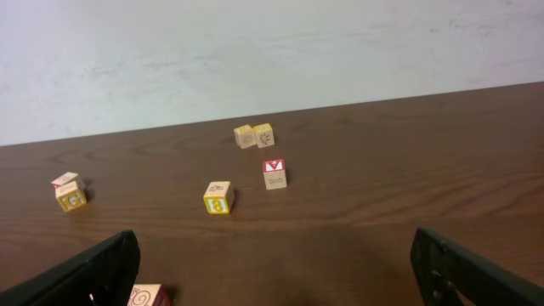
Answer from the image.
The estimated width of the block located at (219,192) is 4 centimeters.
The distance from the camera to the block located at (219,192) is 35 centimeters.
